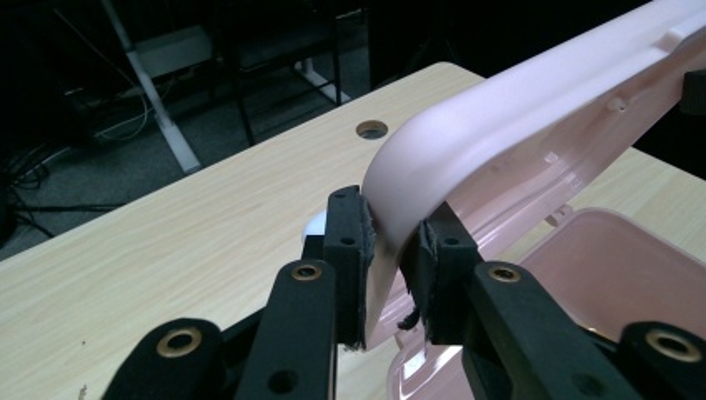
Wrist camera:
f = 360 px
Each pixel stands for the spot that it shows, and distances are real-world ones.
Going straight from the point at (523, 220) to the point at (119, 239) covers 0.44 m.
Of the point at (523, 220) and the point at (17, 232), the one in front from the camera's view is the point at (523, 220).
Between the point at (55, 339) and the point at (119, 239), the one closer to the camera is the point at (55, 339).
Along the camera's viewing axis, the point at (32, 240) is 1.28 m out.
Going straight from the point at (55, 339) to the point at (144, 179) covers 1.24 m.
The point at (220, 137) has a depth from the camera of 1.61 m.
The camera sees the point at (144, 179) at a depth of 1.44 m.
